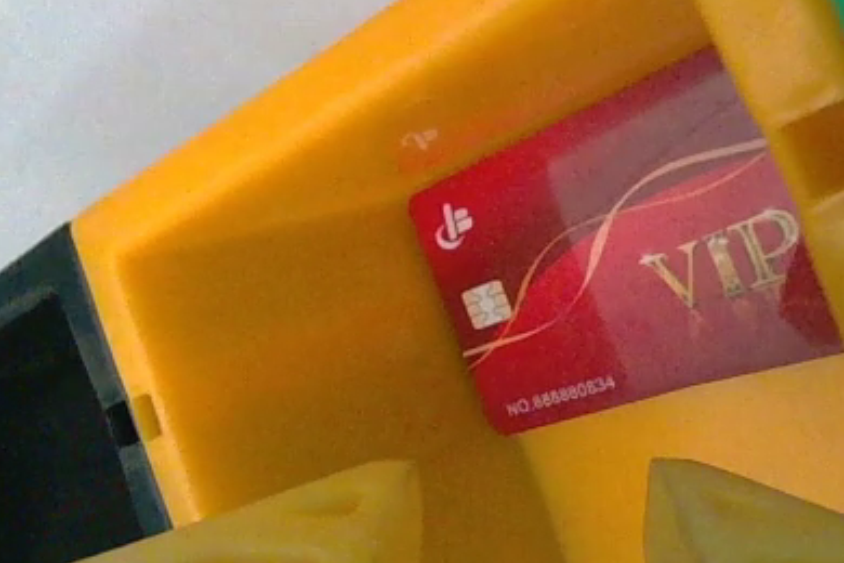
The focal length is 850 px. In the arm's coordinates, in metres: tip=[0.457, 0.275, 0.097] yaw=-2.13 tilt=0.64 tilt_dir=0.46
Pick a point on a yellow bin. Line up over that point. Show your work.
Yellow bin: at (269, 332)
Where the gripper would land: (740, 345)
Gap right in the picture ≈ -0.070 m
Gap up in the picture ≈ 0.002 m
Picture right, in the arm's axes = (cos(yaw), sin(yaw)) = (cos(-2.13), sin(-2.13)) = (-0.531, -0.848)
Picture up, in the arm's axes = (-sin(yaw), cos(yaw)) = (0.848, -0.531)
Move = gap right * picture right + gap up * picture up = -0.070 * (-0.531, -0.848) + 0.002 * (0.848, -0.531) = (0.039, 0.058) m
Goal = tip + move = (0.457, 0.275) + (0.039, 0.058) = (0.496, 0.333) m
Distance to move = sqrt(0.039^2 + 0.058^2) = 0.070 m
Lined up before the move (within 0.02 m)? 0.070 >= 0.02, so no
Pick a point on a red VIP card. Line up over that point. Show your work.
Red VIP card: at (637, 278)
Where the gripper would land: (740, 345)
Gap right in the picture ≈ -0.019 m
Gap up in the picture ≈ 0.010 m
Picture right, in the arm's axes = (cos(yaw), sin(yaw)) = (cos(-2.13), sin(-2.13)) = (-0.531, -0.848)
Picture up, in the arm's axes = (-sin(yaw), cos(yaw)) = (0.848, -0.531)
Move = gap right * picture right + gap up * picture up = -0.019 * (-0.531, -0.848) + 0.010 * (0.848, -0.531) = (0.019, 0.011) m
Goal = tip + move = (0.457, 0.275) + (0.019, 0.011) = (0.476, 0.286) m
Distance to move = sqrt(0.019^2 + 0.011^2) = 0.022 m
Lined up before the move (within 0.02 m)? 0.022 >= 0.02, so no
